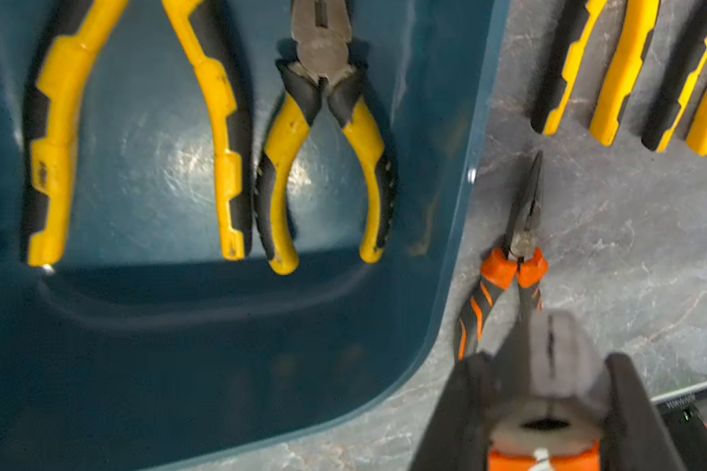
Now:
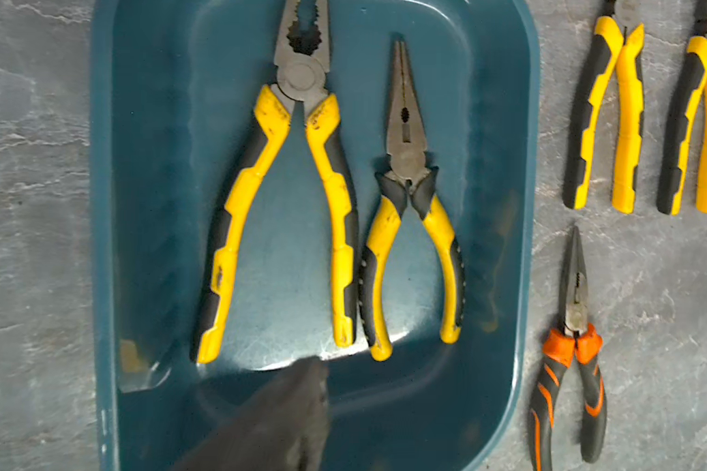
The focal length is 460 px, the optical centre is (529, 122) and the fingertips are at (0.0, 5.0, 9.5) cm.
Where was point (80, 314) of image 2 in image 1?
out of view
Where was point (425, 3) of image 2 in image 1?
out of view
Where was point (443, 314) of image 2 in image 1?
[364, 231]
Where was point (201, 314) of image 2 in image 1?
[28, 212]
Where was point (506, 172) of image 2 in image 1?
[455, 83]
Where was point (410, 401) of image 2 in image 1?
[320, 309]
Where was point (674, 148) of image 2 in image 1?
[680, 79]
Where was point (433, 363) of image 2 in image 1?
[348, 277]
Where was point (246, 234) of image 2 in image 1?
[84, 119]
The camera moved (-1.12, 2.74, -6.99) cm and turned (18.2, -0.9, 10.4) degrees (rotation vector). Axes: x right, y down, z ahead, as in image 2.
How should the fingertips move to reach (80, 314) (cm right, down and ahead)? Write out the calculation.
Same point in image 1: out of view, so can't triangulate
Estimated depth ≈ 20.6 cm
Right of the camera ≈ -20.2 cm
Down from the camera ≈ 8.1 cm
Offset = (right, down, depth) − fingertips = (-20.2, 8.1, 20.6) − (0.0, 5.0, 9.5) = (-20.2, 3.1, 11.1) cm
Between the fingers? no
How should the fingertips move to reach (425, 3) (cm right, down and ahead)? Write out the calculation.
Same point in image 1: out of view, so can't triangulate
Estimated depth ≈ 25.4 cm
Right of the camera ≈ -5.7 cm
Down from the camera ≈ -6.2 cm
Offset = (right, down, depth) − fingertips = (-5.7, -6.2, 25.4) − (0.0, 5.0, 9.5) = (-5.7, -11.2, 15.9) cm
Between the fingers? no
